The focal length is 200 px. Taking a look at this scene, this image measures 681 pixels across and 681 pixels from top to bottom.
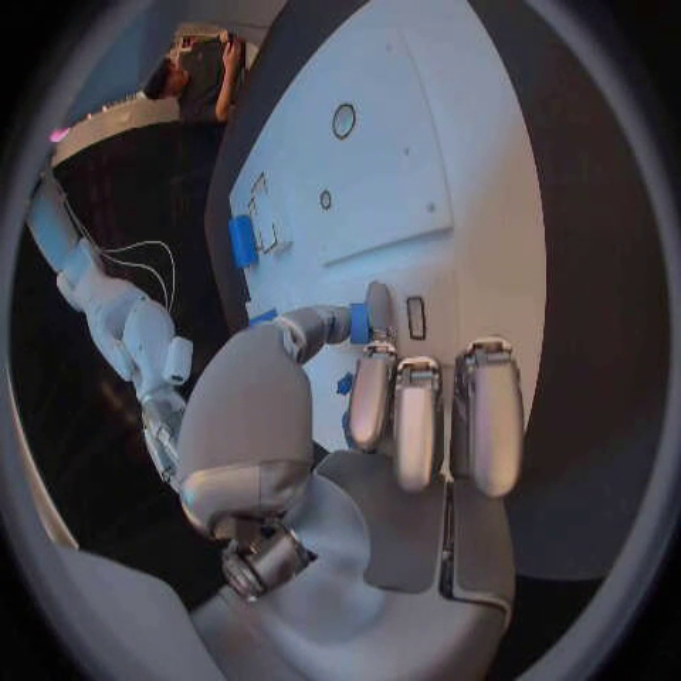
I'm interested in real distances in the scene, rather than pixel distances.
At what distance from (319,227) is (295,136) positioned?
0.263ft

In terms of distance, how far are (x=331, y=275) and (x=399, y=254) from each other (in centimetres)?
6.6

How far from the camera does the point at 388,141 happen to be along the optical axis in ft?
0.300

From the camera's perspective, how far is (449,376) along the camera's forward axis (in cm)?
11.4

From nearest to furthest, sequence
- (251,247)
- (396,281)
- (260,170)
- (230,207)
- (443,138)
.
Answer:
(443,138) < (396,281) < (260,170) < (251,247) < (230,207)

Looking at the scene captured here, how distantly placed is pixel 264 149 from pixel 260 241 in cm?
9.4

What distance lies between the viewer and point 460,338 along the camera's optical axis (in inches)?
4.13

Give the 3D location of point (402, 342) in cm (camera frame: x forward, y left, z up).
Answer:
(13.0, -4.1, -0.1)

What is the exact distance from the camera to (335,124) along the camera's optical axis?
0.358 feet

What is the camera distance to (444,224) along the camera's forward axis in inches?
3.49

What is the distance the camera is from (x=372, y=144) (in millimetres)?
98

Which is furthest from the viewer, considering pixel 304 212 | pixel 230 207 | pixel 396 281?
pixel 230 207

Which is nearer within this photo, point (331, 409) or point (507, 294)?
point (507, 294)

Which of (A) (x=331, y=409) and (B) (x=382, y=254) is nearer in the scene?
(B) (x=382, y=254)

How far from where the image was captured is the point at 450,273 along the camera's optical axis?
98 millimetres

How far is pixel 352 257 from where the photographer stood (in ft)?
0.478

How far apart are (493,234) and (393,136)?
2.84 inches

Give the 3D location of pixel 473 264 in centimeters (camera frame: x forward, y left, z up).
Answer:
(9.0, -7.2, 3.4)

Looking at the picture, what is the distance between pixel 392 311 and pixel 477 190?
8.0cm

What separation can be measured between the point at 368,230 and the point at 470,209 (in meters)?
0.065

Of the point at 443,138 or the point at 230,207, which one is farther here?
the point at 230,207

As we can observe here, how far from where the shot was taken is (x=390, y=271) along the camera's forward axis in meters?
0.124

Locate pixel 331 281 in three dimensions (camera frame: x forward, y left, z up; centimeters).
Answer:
(16.8, 1.0, 4.2)
